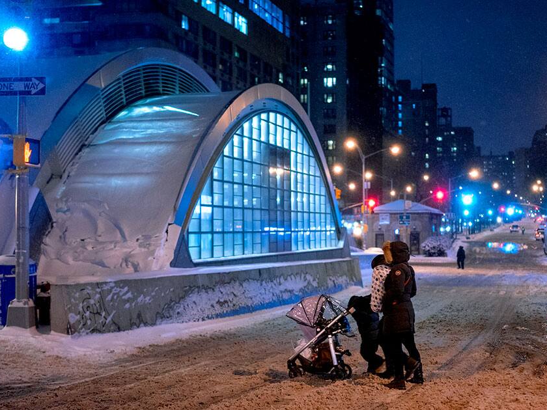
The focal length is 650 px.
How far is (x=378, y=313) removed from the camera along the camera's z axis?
359 inches

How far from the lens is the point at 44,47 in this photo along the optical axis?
69922 millimetres

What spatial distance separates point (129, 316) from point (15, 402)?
5.85 metres

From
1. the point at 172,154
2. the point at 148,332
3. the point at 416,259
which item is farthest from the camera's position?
the point at 416,259

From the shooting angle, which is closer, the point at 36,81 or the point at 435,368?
the point at 435,368

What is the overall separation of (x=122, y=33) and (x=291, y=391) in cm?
6054

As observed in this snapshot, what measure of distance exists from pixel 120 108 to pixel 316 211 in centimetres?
1378

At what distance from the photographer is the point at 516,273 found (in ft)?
116

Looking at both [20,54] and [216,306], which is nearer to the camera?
[20,54]

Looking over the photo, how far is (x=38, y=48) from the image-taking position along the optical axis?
68.3 meters

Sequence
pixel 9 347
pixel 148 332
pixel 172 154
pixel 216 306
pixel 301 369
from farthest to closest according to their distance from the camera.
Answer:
1. pixel 172 154
2. pixel 216 306
3. pixel 148 332
4. pixel 9 347
5. pixel 301 369

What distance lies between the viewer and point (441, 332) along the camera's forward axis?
1373 cm

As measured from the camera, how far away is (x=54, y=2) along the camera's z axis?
67.2m

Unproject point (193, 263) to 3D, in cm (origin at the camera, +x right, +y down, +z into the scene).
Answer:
(-276, 202, 2247)

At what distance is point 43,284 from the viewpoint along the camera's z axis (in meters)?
13.9

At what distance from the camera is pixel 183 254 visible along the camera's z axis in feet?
72.0

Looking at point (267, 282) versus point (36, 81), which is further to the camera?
point (267, 282)

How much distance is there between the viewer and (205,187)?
24268 millimetres

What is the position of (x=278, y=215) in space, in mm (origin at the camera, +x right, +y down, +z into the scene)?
(235, 485, 31421)

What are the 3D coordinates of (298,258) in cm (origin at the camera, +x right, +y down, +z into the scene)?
(129, 272, 3352)

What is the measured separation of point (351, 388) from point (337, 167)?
57.1 m

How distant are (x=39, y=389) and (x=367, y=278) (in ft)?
82.6

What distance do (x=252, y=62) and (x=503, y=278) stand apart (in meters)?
53.9
